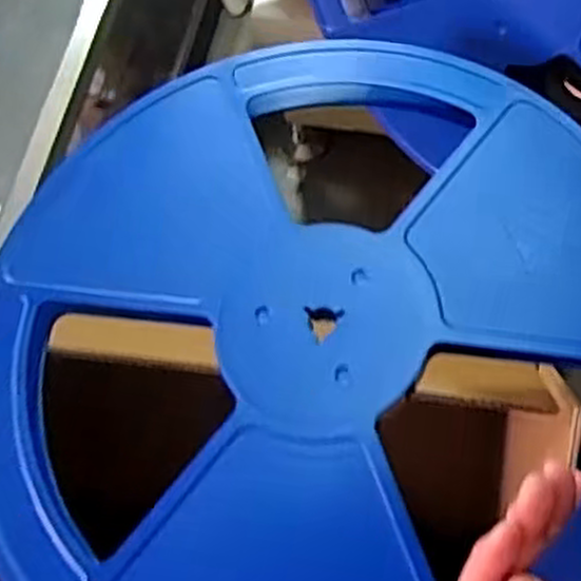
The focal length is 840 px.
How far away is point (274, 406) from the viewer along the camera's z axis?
0.379m

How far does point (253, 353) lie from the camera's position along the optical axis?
1.283 ft

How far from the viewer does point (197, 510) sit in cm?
37.2

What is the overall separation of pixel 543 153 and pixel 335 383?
0.156 m

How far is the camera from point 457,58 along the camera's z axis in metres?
0.439

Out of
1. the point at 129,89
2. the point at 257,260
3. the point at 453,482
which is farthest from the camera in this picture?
the point at 129,89

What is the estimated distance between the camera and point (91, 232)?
1.425 ft

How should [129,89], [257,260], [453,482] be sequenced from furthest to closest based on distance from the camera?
[129,89] → [453,482] → [257,260]

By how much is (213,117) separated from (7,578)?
9.14 inches

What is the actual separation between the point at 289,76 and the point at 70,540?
0.247 m

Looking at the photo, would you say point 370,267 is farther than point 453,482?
No

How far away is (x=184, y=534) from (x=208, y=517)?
0.038 feet

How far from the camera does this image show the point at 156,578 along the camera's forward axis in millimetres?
365

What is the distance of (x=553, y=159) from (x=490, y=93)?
50mm

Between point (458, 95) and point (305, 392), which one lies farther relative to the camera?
point (458, 95)

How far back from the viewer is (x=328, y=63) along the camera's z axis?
1.477 feet

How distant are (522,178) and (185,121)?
7.14 inches

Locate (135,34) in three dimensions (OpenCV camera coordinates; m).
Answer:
(-0.274, -0.457, 1.493)

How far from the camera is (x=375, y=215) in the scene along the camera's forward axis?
1.300 m

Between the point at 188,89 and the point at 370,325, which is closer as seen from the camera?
the point at 370,325

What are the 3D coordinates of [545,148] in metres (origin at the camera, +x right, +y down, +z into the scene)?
(0.130, -0.072, 0.410)

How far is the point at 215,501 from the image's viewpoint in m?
0.372

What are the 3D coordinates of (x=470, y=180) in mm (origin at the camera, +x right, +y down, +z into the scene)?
(90, -55, 410)
